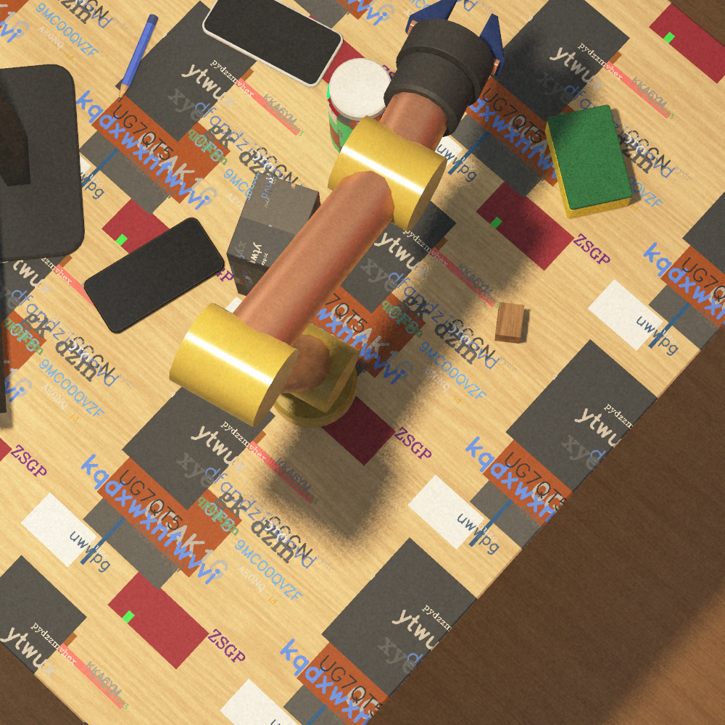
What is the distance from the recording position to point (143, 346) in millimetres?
2059

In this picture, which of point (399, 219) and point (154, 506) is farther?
point (154, 506)

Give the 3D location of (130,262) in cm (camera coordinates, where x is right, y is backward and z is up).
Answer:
(-25.2, -207.1, 10.8)

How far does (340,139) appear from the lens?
2046 millimetres

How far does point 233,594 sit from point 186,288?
0.333 meters

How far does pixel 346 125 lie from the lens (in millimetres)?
1985

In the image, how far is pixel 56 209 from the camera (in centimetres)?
208.3

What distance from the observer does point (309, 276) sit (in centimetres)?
158.5

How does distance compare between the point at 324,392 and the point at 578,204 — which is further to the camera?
the point at 578,204

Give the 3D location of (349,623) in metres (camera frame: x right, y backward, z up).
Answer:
(-0.014, -1.994, -0.272)

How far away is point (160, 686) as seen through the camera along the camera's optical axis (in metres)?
1.983

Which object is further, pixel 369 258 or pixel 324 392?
pixel 369 258

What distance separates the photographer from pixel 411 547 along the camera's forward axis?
2010 millimetres

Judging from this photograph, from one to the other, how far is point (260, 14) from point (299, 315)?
65.7 cm

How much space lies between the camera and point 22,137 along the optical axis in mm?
2062

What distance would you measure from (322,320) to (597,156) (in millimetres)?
344

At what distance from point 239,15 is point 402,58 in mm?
458
